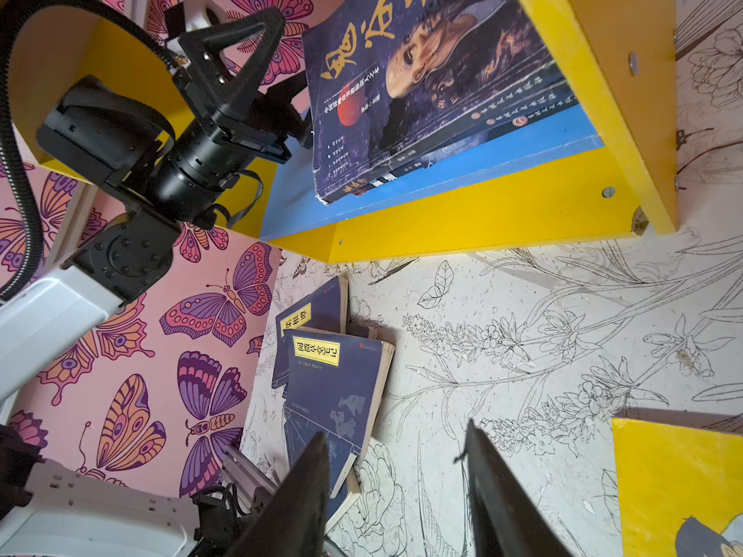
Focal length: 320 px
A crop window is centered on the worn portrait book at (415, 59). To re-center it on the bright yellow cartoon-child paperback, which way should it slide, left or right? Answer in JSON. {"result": "right"}
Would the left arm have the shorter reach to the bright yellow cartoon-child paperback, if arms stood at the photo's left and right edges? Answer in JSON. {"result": "no"}
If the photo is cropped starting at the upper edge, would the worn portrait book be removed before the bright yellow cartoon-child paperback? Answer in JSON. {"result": "yes"}
